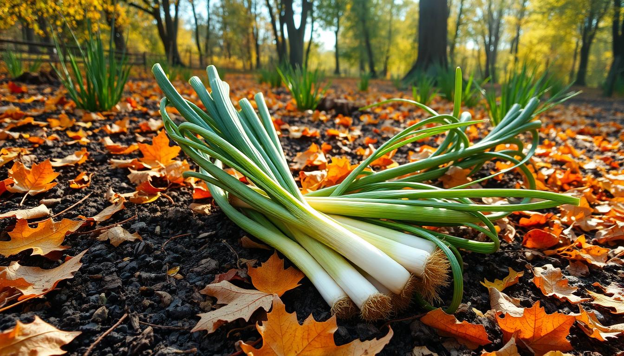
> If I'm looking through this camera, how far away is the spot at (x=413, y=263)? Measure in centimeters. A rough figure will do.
37 cm
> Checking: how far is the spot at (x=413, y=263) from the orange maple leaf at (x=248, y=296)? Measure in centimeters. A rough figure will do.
17 cm
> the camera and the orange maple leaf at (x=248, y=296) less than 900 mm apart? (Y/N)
Y
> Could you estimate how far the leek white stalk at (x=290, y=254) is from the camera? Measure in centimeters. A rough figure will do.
42 cm
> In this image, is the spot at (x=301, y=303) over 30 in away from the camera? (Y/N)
N
